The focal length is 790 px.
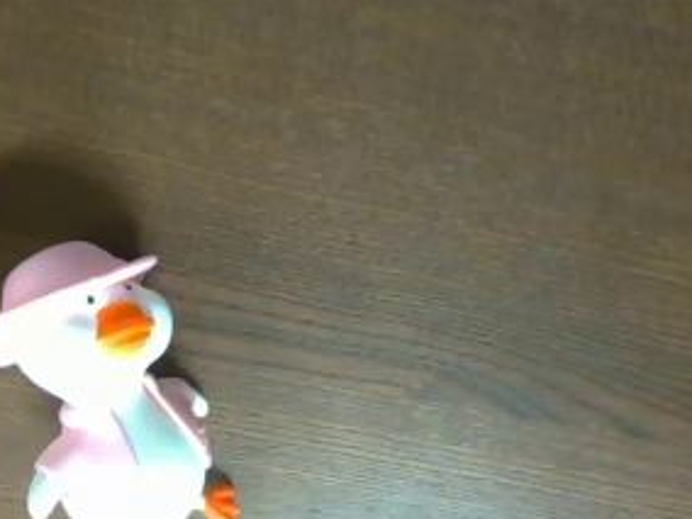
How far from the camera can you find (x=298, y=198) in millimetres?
301

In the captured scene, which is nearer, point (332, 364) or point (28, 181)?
point (28, 181)

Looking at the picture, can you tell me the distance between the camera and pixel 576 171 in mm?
324

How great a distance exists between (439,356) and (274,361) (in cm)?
6.6

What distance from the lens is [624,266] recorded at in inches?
13.08

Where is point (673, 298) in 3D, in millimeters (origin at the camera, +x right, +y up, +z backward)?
(130, -16, -338)

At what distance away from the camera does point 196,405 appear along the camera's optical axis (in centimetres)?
28.8

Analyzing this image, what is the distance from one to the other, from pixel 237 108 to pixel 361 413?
127mm

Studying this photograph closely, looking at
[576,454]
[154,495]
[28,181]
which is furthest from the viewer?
[576,454]

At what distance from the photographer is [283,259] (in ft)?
0.99

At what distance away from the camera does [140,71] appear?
283mm

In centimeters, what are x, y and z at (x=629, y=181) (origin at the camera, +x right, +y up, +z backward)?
(11.0, 3.0, -32.9)

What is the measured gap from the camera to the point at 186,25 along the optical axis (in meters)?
0.29

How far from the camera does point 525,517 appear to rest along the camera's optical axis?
1.097ft

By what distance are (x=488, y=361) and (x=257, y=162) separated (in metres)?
0.12

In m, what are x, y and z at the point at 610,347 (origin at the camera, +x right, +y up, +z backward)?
(0.105, -0.036, -0.334)

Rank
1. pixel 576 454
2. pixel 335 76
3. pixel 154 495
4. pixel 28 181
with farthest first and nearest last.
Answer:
pixel 576 454, pixel 335 76, pixel 28 181, pixel 154 495

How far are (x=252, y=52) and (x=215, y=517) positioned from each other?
174 mm

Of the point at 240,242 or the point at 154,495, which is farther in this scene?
the point at 240,242

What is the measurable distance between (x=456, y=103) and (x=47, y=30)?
0.15m

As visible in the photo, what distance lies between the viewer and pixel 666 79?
0.33 metres

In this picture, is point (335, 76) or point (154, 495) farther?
point (335, 76)

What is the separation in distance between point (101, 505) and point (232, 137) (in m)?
0.14
